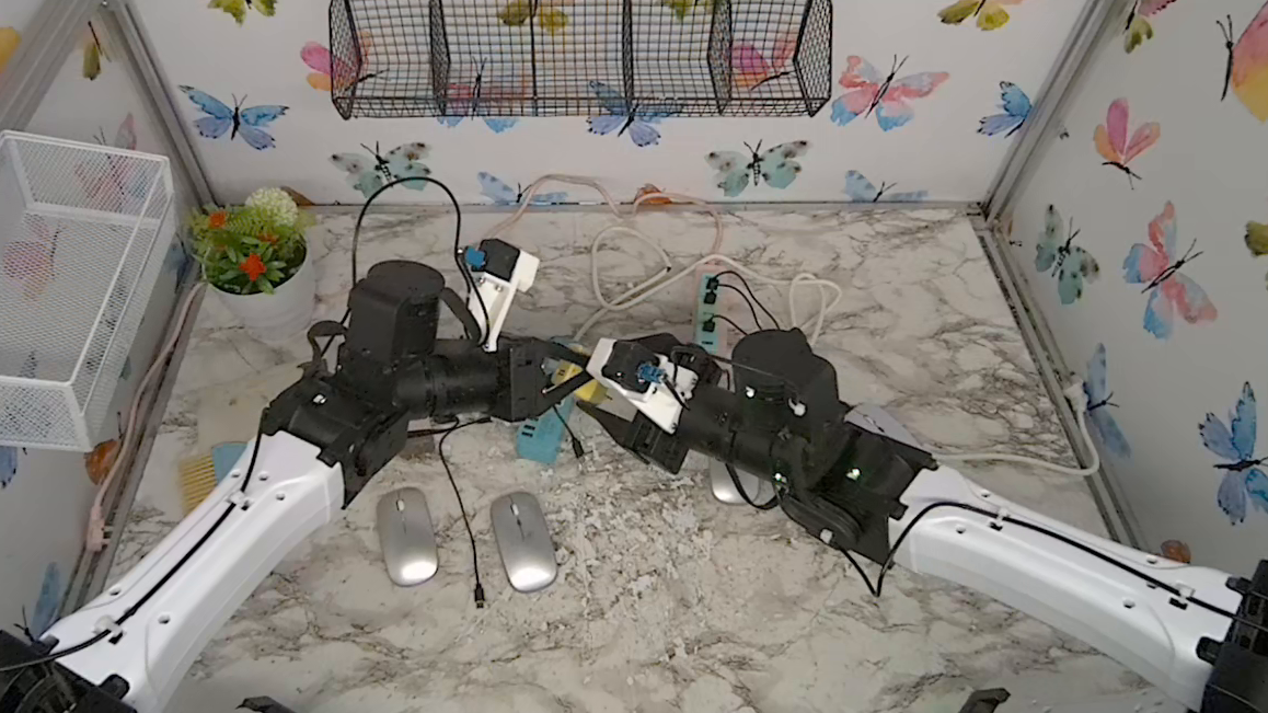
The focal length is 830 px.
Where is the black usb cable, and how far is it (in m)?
(481, 598), 0.870 m
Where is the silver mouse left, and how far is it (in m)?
(405, 518), 0.909 m
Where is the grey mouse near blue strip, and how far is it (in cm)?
(526, 545), 88.9 cm
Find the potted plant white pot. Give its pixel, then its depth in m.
(239, 311), 1.025 m
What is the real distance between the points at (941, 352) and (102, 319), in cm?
95.6
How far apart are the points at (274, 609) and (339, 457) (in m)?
0.43
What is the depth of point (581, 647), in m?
0.84
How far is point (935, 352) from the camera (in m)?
1.07
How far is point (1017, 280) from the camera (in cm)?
121.1
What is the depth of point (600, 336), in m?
1.09
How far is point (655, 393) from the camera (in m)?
0.62
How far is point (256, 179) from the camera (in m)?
1.23
